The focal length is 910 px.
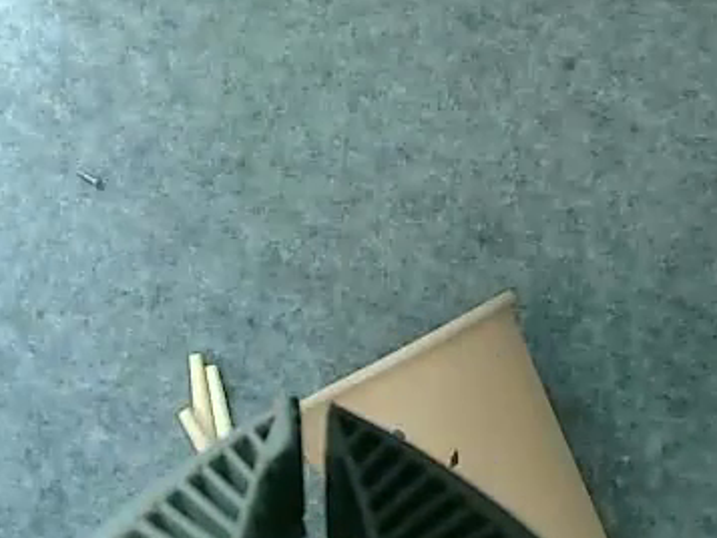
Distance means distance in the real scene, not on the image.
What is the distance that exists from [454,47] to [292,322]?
10.2 centimetres

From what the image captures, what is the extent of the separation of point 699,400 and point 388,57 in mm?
144

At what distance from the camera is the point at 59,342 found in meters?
0.297

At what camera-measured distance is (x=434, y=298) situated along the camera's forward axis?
0.942 feet

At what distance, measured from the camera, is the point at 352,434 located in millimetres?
127

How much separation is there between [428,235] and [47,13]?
156 mm

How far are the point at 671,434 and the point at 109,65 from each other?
0.219 meters

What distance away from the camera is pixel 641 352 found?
0.899 ft

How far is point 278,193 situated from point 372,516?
0.201 metres

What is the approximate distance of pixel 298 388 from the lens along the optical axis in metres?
0.288

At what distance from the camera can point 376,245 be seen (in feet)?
0.958

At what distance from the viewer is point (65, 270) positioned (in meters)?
0.302

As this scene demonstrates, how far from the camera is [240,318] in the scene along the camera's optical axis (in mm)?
294

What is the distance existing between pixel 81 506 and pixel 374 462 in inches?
7.86

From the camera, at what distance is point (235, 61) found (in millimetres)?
306

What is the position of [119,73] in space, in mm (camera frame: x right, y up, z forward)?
(-81, 66, 314)

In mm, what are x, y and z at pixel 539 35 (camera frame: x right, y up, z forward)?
(58, 74, 292)

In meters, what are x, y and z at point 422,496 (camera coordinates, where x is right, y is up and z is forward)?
(0.008, -0.028, 0.111)
